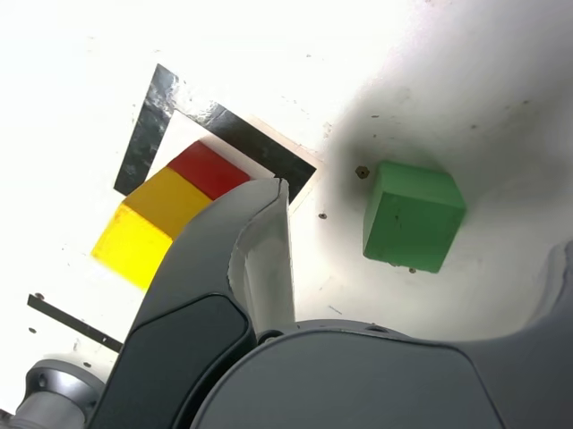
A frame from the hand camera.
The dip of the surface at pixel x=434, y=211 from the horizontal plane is 3 degrees.
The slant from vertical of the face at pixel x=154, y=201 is 1 degree.
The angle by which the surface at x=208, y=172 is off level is 90 degrees.
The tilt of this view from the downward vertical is 33 degrees.
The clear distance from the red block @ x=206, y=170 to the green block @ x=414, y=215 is 70mm.
